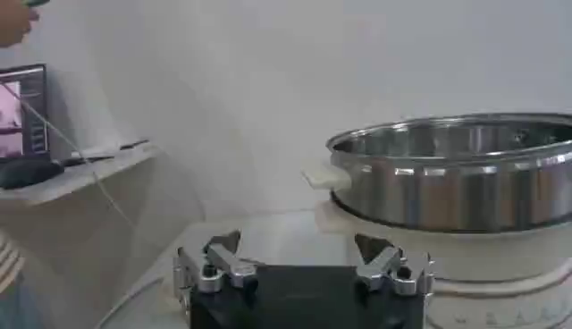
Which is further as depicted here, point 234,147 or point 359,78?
point 234,147

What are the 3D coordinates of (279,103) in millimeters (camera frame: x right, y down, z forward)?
(-11, -148, 707)

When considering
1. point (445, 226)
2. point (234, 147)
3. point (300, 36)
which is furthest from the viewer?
point (234, 147)

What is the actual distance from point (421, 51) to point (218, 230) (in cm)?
62.9

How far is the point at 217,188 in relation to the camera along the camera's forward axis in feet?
2.591

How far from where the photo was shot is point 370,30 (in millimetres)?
637

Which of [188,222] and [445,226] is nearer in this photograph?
[445,226]

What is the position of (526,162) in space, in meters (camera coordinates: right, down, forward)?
(0.203, -0.002, 0.244)

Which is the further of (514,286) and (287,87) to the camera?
(287,87)

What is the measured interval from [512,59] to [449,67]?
12.4 centimetres

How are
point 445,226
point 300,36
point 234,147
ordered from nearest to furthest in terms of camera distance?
point 445,226 < point 300,36 < point 234,147

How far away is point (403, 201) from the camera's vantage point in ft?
0.946

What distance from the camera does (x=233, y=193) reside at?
0.789m

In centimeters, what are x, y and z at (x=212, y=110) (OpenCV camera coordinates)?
(-17.8, -13.5, 73.0)

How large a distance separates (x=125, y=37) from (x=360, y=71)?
56.1 centimetres

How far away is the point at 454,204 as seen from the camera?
0.872 ft

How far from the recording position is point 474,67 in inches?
24.79

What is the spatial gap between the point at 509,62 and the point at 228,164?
67.4 cm

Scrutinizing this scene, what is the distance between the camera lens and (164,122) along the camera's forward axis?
751 mm

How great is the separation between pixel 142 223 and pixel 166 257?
0.244m

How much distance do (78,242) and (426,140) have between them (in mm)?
985

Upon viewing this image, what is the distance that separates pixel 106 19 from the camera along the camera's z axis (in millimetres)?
692

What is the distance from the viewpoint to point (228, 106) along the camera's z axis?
723 mm
